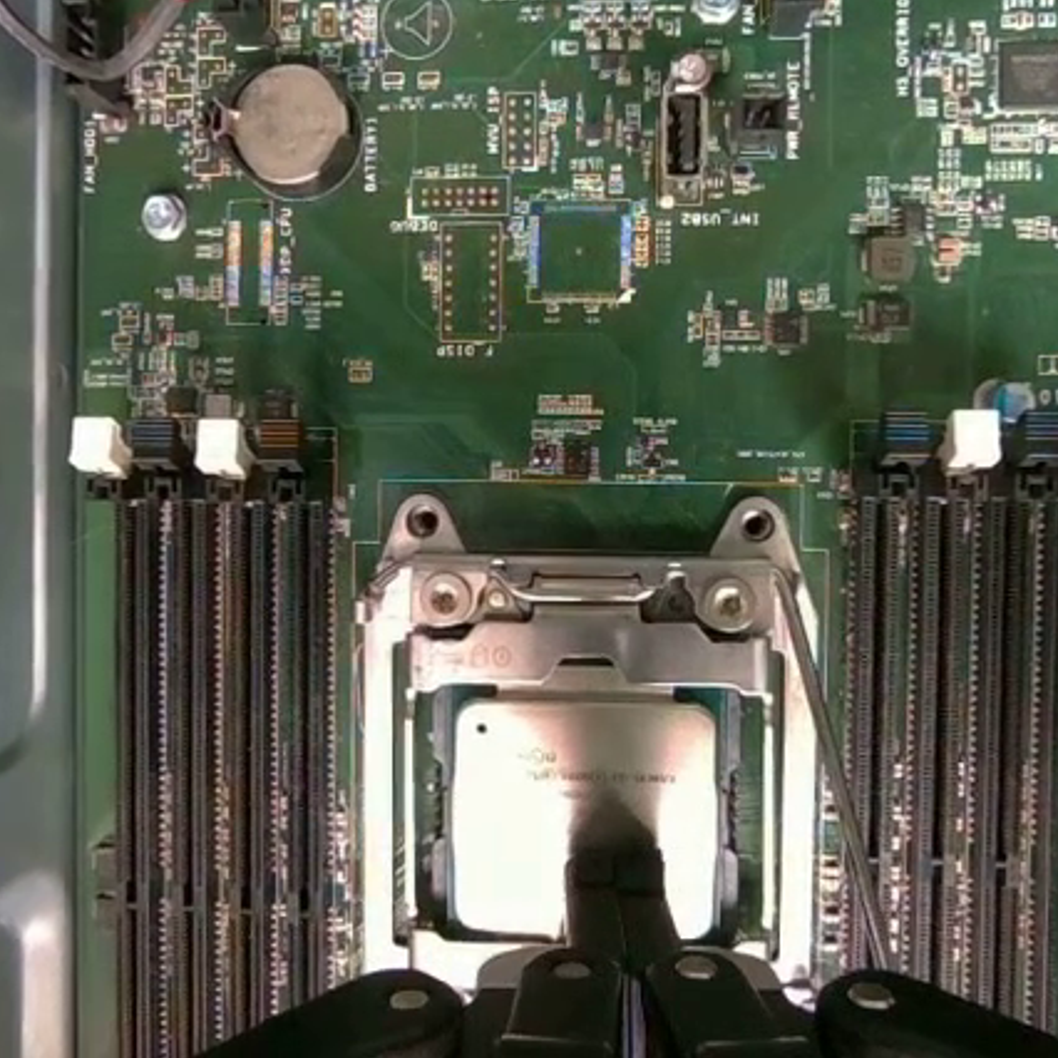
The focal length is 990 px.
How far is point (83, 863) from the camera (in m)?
0.17
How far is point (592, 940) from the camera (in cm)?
11.9
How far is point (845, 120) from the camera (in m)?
0.16
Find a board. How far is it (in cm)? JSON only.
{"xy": [517, 329], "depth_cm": 16.5}
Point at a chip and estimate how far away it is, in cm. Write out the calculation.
Location: (1034, 65)
Endpoints: (1034, 40), (1034, 110)
Apparent size = 110 - 40 = 70 px
Real size ≈ 1.1 cm
Distance from the camera = focal length * real size / apparent size = 990 * 1.1 / 70 = 15.6 cm
